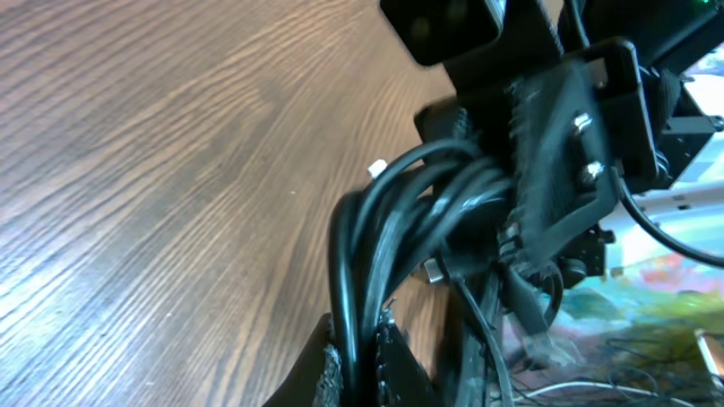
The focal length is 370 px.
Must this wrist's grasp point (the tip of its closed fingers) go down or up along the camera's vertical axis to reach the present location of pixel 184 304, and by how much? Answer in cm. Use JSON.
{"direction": "down", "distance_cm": 3.7}

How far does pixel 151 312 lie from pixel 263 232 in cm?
10.7

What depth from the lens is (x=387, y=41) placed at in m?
0.637

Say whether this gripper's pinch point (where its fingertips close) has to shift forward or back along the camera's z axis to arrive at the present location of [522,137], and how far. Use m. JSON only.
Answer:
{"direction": "forward", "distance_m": 0.033}

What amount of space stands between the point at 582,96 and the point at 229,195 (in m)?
0.270

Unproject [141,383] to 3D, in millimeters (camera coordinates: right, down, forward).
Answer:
(-136, 110, 224)

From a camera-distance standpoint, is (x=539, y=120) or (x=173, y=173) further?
(x=173, y=173)

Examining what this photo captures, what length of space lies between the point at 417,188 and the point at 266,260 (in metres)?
0.241

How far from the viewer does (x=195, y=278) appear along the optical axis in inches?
10.63

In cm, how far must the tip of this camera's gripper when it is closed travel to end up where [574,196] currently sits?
9.7

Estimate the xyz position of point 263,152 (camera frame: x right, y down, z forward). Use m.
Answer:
(-0.099, -0.051, 0.361)

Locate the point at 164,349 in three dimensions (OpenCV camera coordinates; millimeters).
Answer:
(-130, 95, 239)

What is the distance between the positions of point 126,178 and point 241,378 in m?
0.169

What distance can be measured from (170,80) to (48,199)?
14.8 cm

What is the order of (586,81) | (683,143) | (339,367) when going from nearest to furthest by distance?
(339,367)
(586,81)
(683,143)

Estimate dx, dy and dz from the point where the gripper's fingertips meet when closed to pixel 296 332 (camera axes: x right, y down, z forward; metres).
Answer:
(-0.054, 0.072, 0.206)

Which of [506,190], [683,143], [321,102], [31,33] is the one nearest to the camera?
[506,190]

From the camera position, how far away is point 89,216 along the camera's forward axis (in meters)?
0.245

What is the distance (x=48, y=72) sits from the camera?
269 millimetres

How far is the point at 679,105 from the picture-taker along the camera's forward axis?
0.777ft

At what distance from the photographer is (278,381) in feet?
0.902

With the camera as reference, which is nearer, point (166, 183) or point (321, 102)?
point (166, 183)

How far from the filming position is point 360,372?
7.8cm

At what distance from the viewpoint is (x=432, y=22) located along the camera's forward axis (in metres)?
0.158

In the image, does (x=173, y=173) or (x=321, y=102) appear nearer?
(x=173, y=173)

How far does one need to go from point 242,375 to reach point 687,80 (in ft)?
1.197

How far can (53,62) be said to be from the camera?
27.5 centimetres
